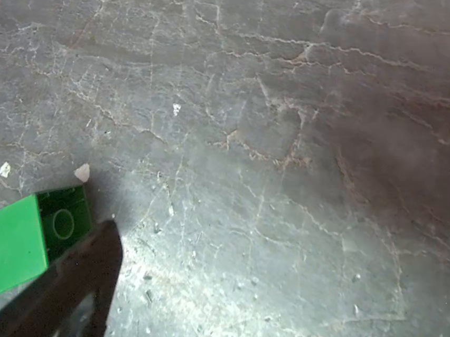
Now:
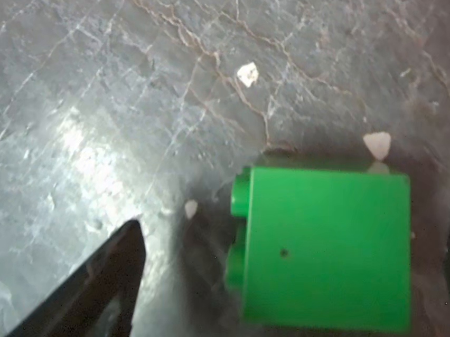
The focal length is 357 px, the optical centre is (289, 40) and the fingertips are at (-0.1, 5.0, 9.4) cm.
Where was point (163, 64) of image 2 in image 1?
out of view
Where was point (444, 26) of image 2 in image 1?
[104, 84]
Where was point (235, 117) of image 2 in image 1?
[4, 198]
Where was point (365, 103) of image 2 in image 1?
[70, 153]
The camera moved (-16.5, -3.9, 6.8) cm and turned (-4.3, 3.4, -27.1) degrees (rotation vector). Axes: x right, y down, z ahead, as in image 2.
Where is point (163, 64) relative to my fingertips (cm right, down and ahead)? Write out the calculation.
Same point in image 1: out of view, so can't triangulate
Depth ≈ 12.2 cm
Right of the camera = (x - centre x) × depth / focal length = (163 - 289) × 12.2 / 357 = -4.3 cm
Down from the camera = (y - centre y) × depth / focal length = (64 - 40) × 12.2 / 357 = 0.8 cm
Offset = (right, down, depth) - fingertips = (-4.3, 0.8, 12.2) - (-0.1, 5.0, 9.4) = (-4.2, -4.2, 2.8) cm
Would closing now pinch that exact spot? no
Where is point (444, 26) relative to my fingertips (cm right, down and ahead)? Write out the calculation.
Same point in image 1: (104, 84)
Lens distortion: small
With the camera's turn undone = (104, 84) rotated by (4.3, -3.4, 27.1) degrees = (83, -38)
Parallax in x = 83 - 444 = -361 px
Pixels from centre = 83 - 289 = -206 px
Depth = (focal length × move right - pixels from centre × move ahead) / parallax = (357 × (-16.5) - (-206) × 6.8) / (-361) = (-5890.5 - (-1400.8)) / (-361) = -4489.7 / (-361) = 12.4 cm
Right of the camera = (x - centre x) × depth / focal length = (444 - 289) × 12.4 / 357 = 5.4 cm
Down from the camera = (y - centre y) × depth / focal length = (26 - 40) × 12.4 / 357 = -0.5 cm
Offset = (right, down, depth) - fingertips = (5.4, -0.5, 12.4) - (-0.1, 5.0, 9.4) = (5.5, -5.5, 3.0) cm
Would closing now pinch that exact spot? no
